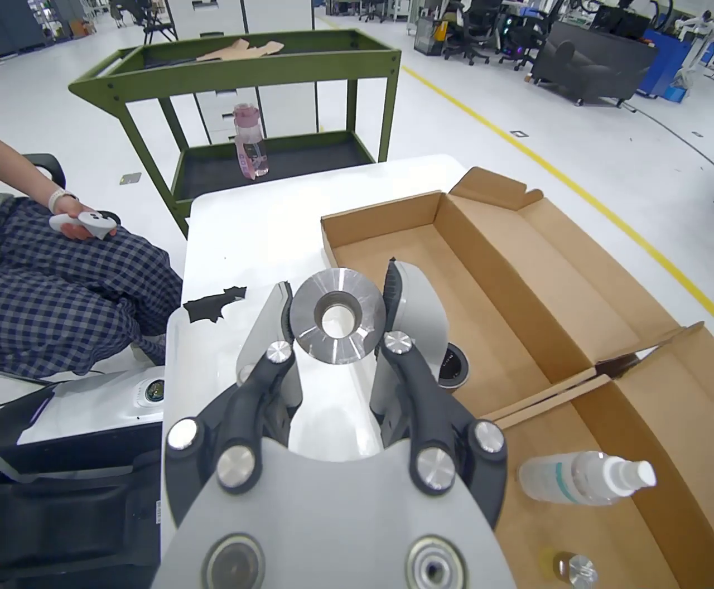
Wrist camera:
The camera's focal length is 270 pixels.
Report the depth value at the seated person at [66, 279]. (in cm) 54.6
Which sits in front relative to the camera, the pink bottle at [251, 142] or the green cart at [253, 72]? green cart
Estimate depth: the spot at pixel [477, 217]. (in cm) 40.3
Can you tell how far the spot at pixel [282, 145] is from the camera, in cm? 98.4
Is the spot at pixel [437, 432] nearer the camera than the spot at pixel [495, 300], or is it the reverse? spot at pixel [437, 432]
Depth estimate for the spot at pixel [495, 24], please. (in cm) 321.3
